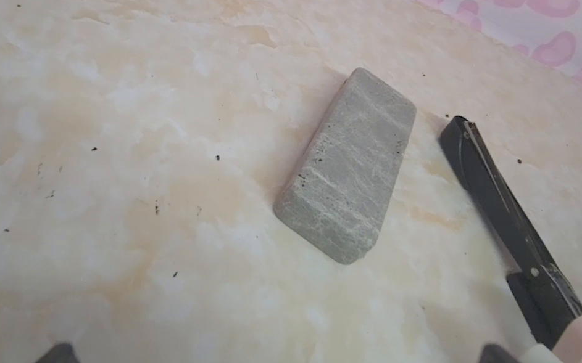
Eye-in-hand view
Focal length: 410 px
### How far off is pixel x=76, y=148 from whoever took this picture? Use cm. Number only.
25.4

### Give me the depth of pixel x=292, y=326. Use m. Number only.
0.258

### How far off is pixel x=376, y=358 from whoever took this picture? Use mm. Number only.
271

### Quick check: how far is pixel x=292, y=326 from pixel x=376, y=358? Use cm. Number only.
5.7

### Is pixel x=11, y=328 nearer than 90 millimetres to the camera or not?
No

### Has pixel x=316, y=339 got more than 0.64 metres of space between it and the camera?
No

